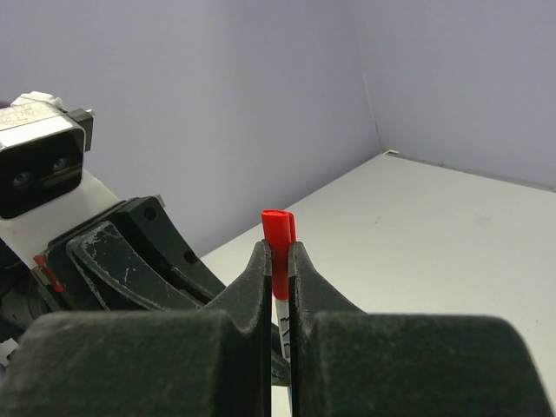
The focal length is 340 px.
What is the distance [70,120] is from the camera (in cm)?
15.2

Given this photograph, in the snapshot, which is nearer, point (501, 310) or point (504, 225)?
point (501, 310)

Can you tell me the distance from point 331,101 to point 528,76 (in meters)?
0.398

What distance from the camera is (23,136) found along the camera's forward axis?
0.135 m

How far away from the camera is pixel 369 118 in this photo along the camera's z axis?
0.881 metres

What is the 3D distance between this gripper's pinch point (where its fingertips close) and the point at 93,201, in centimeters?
10.3

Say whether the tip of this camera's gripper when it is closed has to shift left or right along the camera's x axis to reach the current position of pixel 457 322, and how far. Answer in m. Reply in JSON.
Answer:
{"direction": "right", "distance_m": 0.019}

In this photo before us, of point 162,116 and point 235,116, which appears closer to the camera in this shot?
point 162,116

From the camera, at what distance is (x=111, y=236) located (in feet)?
0.532

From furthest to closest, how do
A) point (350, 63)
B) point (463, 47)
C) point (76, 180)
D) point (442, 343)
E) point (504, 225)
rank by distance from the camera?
point (350, 63) → point (463, 47) → point (504, 225) → point (76, 180) → point (442, 343)

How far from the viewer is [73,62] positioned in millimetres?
569

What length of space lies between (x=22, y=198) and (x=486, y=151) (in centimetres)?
73.2

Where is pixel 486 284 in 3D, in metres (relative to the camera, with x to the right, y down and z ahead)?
(0.261, 0.092, 0.434)

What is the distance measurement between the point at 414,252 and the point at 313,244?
0.616 feet

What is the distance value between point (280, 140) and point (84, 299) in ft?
2.213

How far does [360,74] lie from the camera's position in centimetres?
82.6

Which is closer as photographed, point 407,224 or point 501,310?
point 501,310

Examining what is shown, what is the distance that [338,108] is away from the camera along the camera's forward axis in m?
0.831

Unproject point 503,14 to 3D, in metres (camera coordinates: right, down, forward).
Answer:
(0.335, -0.303, 0.514)

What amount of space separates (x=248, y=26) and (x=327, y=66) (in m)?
0.206

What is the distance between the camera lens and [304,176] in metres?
0.850

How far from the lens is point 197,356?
0.033 m

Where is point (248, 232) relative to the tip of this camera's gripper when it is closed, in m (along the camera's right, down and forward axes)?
(-0.080, 0.028, 0.626)

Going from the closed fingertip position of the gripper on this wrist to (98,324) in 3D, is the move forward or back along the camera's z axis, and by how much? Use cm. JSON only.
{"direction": "back", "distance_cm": 11.5}

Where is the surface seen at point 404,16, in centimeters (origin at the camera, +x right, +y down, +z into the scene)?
(23.7, -38.7, 66.2)

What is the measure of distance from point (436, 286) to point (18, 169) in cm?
46.7

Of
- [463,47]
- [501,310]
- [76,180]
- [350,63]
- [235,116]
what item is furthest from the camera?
[350,63]
